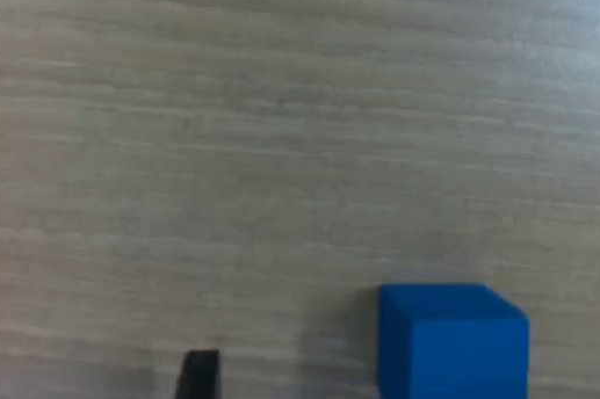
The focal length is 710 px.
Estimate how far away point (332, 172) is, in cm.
16.6
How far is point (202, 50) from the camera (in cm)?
16.1
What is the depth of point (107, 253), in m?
0.163
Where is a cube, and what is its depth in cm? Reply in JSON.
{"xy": [454, 341], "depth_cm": 14.5}
